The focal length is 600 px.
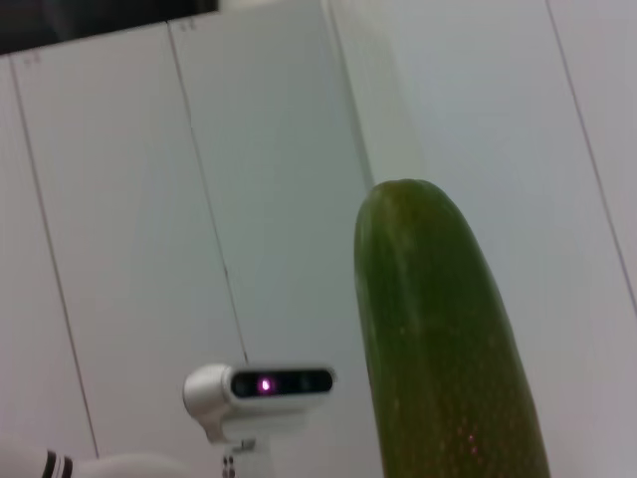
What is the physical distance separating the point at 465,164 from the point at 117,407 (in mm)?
705

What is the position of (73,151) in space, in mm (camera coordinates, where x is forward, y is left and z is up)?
(1044, 433, 153)

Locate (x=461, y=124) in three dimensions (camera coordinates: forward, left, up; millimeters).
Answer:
(686, -154, 132)

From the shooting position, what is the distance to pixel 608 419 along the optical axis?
56.3cm

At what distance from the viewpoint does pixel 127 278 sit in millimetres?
1035

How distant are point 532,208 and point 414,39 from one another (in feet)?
0.92

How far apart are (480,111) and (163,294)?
639 mm

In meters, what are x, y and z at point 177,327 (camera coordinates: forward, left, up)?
(1.037, 0.253, -0.148)

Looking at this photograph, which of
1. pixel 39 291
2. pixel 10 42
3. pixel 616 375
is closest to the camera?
pixel 616 375

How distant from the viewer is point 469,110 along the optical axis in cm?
65.9

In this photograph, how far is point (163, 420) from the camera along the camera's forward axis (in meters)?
1.03

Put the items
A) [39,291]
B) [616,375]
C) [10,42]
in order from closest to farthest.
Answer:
[616,375], [39,291], [10,42]

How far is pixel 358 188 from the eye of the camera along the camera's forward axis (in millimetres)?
1077

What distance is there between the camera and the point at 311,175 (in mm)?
1072

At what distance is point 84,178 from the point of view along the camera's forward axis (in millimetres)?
1041

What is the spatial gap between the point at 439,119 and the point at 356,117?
354 millimetres

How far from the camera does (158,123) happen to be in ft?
3.47

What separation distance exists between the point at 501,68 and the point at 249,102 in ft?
1.93

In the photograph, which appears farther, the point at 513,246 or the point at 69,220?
the point at 69,220

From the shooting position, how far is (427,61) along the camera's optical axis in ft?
2.38

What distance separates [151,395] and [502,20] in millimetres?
804

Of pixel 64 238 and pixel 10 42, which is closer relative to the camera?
pixel 64 238
